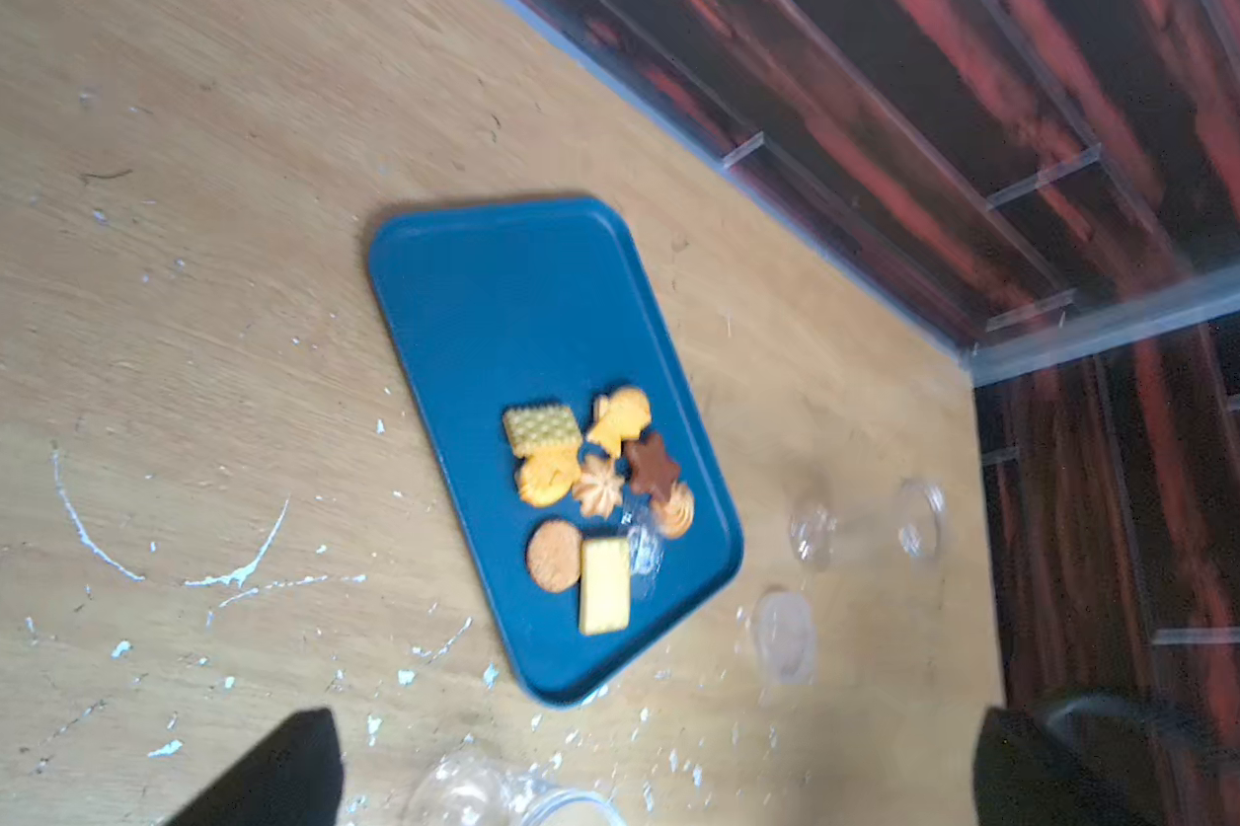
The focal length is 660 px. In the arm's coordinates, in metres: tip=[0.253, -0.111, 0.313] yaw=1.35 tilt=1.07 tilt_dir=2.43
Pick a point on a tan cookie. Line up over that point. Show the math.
Tan cookie: pixel (554, 556)
Where the gripper would land: (213, 703)
Gap right in the image ≈ 0.170 m
Gap up in the image ≈ 0.078 m
Image right, in the arm's axes = (cos(yaw), sin(yaw)) = (cos(1.35), sin(1.35)) = (0.219, 0.976)
Image up, in the arm's axes = (-sin(yaw), cos(yaw)) = (-0.976, 0.219)
Move = gap right · image right + gap up · image up = 0.170 · (0.219, 0.976) + 0.078 · (-0.976, 0.219) = (-0.039, 0.183) m
Goal = tip + move = (0.253, -0.111) + (-0.039, 0.183) = (0.214, 0.072) m
Distance to move = √((-0.039)² + 0.183²) = 0.187 m
Already lined up (within 0.02 m)? 0.187 ≥ 0.02, so no
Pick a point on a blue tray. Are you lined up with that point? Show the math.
Blue tray: pixel (514, 293)
Where the gripper would land: (213, 703)
Gap right in the image ≈ 0.128 m
Gap up in the image ≈ 0.245 m
Image right, in the arm's axes = (cos(yaw), sin(yaw)) = (cos(1.35), sin(1.35)) = (0.219, 0.976)
Image up, in the arm's axes = (-sin(yaw), cos(yaw)) = (-0.976, 0.219)
Move = gap right · image right + gap up · image up = 0.128 · (0.219, 0.976) + 0.245 · (-0.976, 0.219) = (-0.211, 0.179) m
Goal = tip + move = (0.253, -0.111) + (-0.211, 0.179) = (0.042, 0.068) m
Distance to move = √((-0.211)² + 0.179²) = 0.277 m
Lined up (within 0.02 m)? 0.277 ≥ 0.02, so no
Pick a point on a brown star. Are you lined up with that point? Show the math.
Brown star: pixel (653, 470)
Where the gripper would land: (213, 703)
Gap right in the image ≈ 0.244 m
Gap up in the image ≈ 0.143 m
Image right, in the arm's axes = (cos(yaw), sin(yaw)) = (cos(1.35), sin(1.35)) = (0.219, 0.976)
Image up, in the arm's axes = (-sin(yaw), cos(yaw)) = (-0.976, 0.219)
Move = gap right · image right + gap up · image up = 0.244 · (0.219, 0.976) + 0.143 · (-0.976, 0.219) = (-0.086, 0.269) m
Goal = tip + move = (0.253, -0.111) + (-0.086, 0.269) = (0.167, 0.158) m
Distance to move = √((-0.086)² + 0.269²) = 0.282 m
Lined up (within 0.02 m)? 0.282 ≥ 0.02, so no
